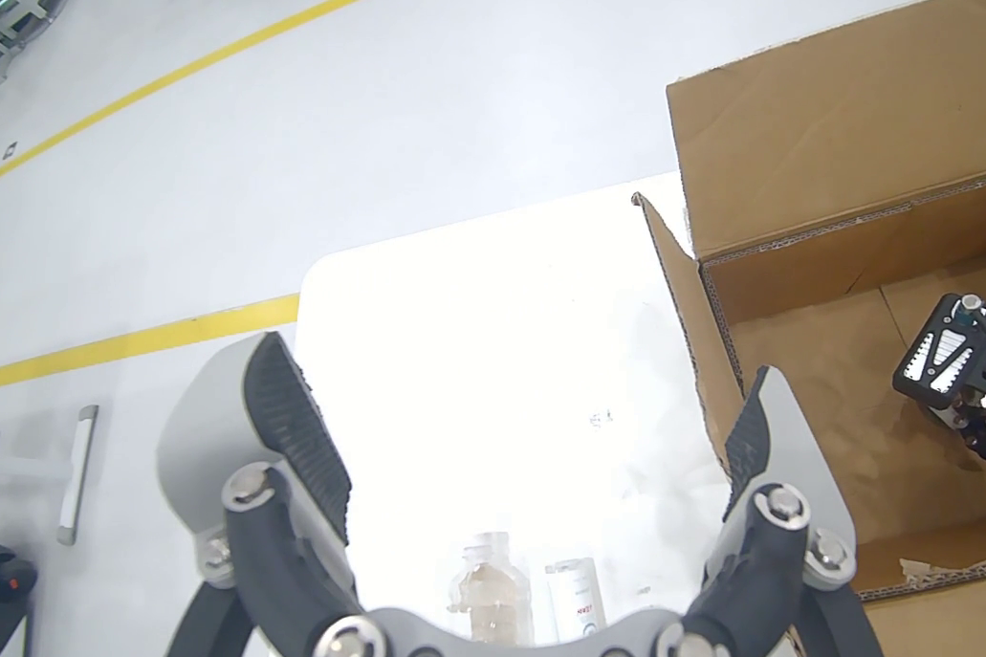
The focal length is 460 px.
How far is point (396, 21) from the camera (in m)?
1.737
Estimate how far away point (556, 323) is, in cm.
52.7
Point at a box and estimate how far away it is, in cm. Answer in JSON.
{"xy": [884, 164], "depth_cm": 29.1}
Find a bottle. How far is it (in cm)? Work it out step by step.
Position in the image: (489, 591)
Edges: (450, 593), (529, 587)
Size in the image = √((529 - 450)² + (593 - 587)²) = 79 px
Physical size ≈ 8.4 cm
Depth = focal length · physical size / size in the image = 460 · 8.4 / 79 = 48.9 cm
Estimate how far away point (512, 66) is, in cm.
149.3
